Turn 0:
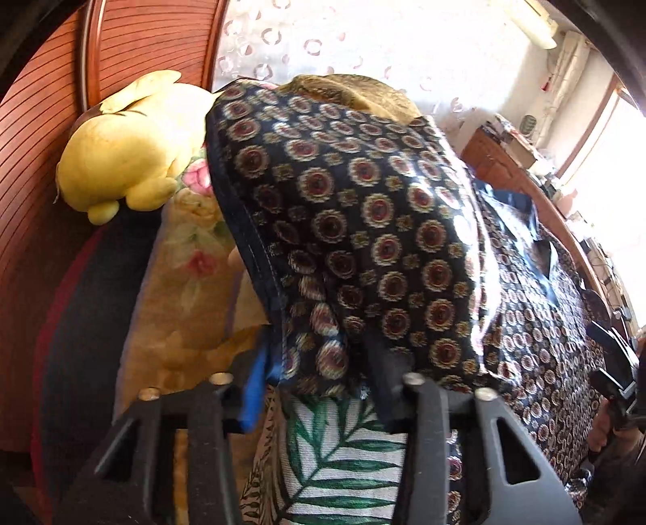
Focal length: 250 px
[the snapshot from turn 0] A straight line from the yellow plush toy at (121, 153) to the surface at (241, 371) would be 37.9 centimetres long.
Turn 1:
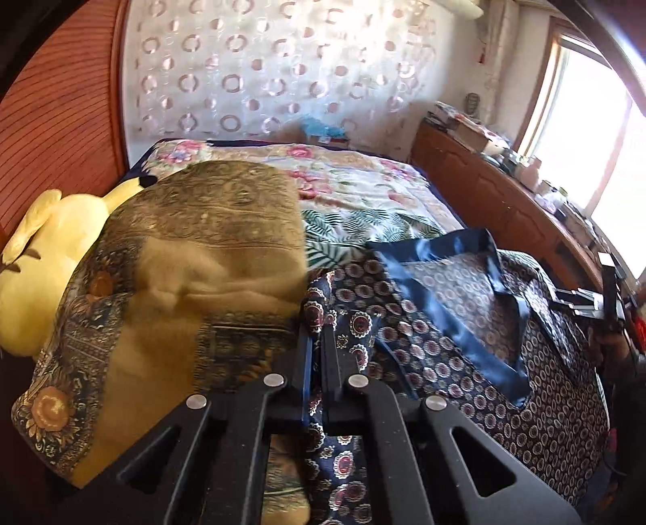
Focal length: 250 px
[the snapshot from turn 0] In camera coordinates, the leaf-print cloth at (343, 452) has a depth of 9.3 centimetres.
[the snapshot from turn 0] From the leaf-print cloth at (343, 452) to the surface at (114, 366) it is 33.5 centimetres.
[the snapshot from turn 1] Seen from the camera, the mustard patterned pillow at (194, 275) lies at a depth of 14.8 centimetres.
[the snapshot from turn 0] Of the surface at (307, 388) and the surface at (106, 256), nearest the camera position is the surface at (307, 388).
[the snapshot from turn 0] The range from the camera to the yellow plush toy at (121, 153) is 25.3 centimetres.
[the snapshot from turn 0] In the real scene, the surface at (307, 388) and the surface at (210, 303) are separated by 30.0 centimetres, point to point.
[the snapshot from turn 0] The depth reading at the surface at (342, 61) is 135.9 centimetres.
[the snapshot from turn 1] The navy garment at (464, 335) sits 22.2 centimetres from the camera.
